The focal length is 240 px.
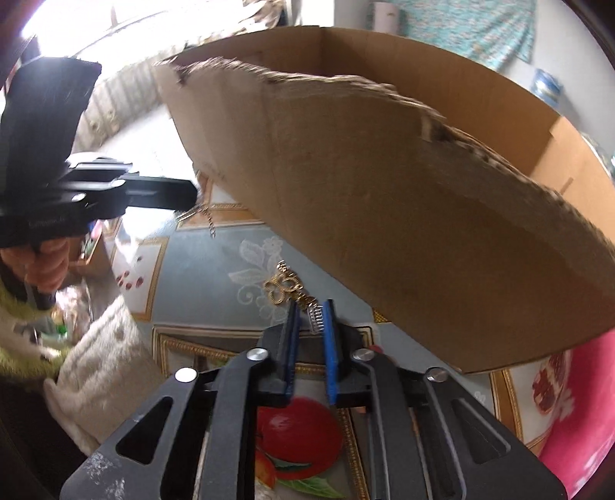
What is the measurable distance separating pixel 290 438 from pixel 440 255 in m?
0.10

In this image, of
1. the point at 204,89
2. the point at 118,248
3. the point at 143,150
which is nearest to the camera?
the point at 204,89

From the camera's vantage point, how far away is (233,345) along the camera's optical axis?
0.12 meters

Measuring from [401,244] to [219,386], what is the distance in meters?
0.07

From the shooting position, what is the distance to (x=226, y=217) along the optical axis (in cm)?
16.1

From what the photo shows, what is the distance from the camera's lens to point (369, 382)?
0.224 ft

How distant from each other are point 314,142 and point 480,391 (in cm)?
15.2

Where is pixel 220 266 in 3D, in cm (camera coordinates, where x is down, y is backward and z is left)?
(0.9, -14.0, 5.9)

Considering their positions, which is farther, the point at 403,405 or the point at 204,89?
the point at 204,89

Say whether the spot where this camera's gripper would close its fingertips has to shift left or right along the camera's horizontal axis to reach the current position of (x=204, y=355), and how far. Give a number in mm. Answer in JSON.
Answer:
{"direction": "left", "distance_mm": 61}

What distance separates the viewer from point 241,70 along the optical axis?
61 mm

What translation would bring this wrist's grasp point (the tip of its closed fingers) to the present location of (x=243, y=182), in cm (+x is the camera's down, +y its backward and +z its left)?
(-7.9, -0.2, 4.3)

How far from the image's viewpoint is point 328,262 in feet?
0.41

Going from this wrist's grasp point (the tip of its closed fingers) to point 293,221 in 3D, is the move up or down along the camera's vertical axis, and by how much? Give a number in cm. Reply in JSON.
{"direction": "up", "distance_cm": 5.3}

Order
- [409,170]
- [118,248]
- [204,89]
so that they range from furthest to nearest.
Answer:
[118,248], [204,89], [409,170]

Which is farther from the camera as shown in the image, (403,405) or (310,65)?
(310,65)

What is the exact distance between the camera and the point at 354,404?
0.07m

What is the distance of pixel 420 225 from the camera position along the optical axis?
0.201 ft

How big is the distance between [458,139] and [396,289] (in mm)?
69

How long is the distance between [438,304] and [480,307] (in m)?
0.02

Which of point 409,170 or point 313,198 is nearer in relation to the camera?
point 409,170

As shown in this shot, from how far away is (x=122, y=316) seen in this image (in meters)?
0.12

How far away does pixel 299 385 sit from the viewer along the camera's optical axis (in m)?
0.10

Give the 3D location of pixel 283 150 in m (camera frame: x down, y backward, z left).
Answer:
(-0.038, -0.083, 0.012)

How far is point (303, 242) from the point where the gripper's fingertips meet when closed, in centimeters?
4.3

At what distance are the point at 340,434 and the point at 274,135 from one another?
13.4 cm

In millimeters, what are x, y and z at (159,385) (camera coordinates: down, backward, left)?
(77, -99, 90)
